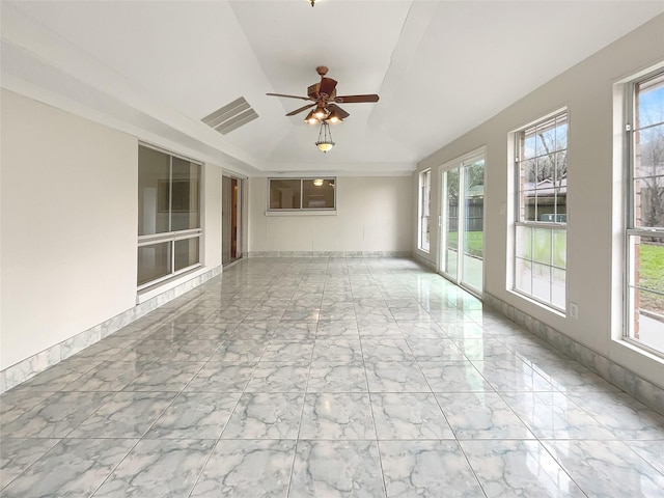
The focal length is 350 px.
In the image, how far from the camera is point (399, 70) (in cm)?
434

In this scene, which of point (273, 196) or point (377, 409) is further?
point (273, 196)

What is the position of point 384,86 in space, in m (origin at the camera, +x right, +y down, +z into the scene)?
(0.76, -2.37, 5.07)

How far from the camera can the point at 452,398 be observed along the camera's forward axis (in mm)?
2297

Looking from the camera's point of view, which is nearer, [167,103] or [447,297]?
[167,103]

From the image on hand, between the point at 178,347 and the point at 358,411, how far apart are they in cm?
192

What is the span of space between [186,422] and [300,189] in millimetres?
7974

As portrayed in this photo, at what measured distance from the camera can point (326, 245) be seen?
376 inches

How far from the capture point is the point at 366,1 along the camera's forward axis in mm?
3098

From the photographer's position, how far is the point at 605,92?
254 cm

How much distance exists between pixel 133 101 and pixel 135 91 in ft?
0.30

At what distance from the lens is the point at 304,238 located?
955cm

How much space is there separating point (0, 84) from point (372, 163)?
7272 millimetres

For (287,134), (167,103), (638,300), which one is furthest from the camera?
(287,134)

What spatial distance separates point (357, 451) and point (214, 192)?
18.9 ft

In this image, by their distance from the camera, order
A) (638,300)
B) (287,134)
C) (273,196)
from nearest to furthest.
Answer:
(638,300), (287,134), (273,196)

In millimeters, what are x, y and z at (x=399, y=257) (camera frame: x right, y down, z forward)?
(1833, 238, 9375)

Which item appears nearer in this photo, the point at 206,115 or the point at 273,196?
the point at 206,115

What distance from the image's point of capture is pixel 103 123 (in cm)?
345

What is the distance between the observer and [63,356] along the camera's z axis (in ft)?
9.73

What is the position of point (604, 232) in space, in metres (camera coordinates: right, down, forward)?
(2.02, -0.12, 2.58)

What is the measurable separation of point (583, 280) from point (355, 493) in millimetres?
2469

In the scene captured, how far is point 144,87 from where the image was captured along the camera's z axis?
3.38 m
